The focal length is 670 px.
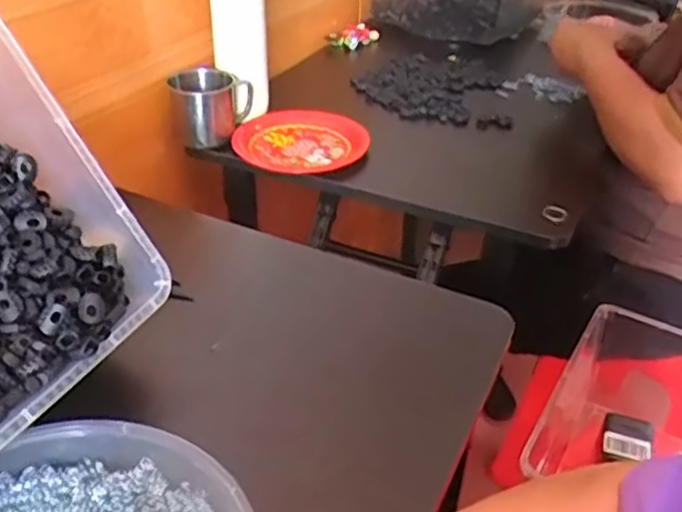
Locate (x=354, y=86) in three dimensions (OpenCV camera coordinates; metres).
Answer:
(0.020, -0.254, 1.011)

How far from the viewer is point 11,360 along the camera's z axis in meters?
0.432

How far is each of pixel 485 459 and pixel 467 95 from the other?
0.859m

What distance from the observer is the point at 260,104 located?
91.7 centimetres

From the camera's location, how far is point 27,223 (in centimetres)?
48.4

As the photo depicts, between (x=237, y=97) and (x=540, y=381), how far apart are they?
67.9 cm

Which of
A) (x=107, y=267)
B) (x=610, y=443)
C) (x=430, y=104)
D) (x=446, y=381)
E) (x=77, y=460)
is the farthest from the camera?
(x=430, y=104)

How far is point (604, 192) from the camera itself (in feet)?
2.875

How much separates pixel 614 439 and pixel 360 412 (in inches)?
12.71

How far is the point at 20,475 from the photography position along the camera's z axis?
1.404 feet

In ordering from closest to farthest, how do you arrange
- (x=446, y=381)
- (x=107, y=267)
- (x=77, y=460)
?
(x=77, y=460) < (x=107, y=267) < (x=446, y=381)

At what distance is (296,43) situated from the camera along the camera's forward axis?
1.307m

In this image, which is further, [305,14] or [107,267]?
[305,14]

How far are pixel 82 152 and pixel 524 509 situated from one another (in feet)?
1.226

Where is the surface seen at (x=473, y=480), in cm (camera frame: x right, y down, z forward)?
(25.4, 42.8, 128.2)

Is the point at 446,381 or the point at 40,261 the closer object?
the point at 40,261

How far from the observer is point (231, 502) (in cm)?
40.3

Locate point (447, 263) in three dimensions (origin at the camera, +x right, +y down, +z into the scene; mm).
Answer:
(168, 12, 1055)

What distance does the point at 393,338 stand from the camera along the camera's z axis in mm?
659

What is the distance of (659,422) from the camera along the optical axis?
107.5 centimetres

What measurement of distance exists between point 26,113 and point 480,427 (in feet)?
3.992

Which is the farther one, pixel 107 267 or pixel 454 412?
pixel 454 412

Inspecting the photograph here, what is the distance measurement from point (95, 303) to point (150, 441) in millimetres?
105
